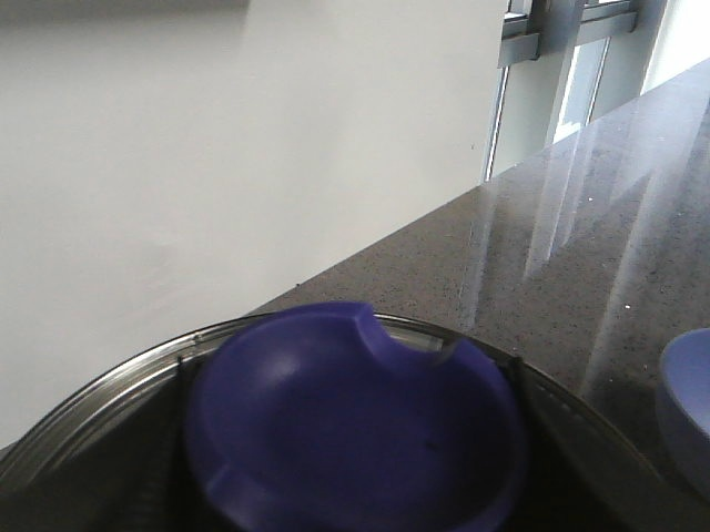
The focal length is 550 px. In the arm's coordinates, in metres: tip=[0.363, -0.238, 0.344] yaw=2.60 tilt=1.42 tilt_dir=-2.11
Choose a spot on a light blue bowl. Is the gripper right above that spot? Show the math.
Light blue bowl: pixel (677, 365)
Where the gripper would land: (353, 399)
Error right in the picture ≈ 0.218 m
Error up in the picture ≈ 0.196 m
Picture right, in the arm's axes = (cos(yaw), sin(yaw)) = (cos(2.60), sin(2.60)) = (-0.857, 0.516)
Picture up, in the arm's axes = (-sin(yaw), cos(yaw)) = (-0.516, -0.857)
Move = error right × picture right + error up × picture up = 0.218 × (-0.857, 0.516) + 0.196 × (-0.516, -0.857) = (-0.288, -0.055) m
New position = tip + move = (0.363, -0.238) + (-0.288, -0.055) = (0.075, -0.293) m
Distance to move = √((-0.288)² + (-0.055)²) = 0.293 m
Lined up (within 0.02 m)? 0.293 ≥ 0.02, so no
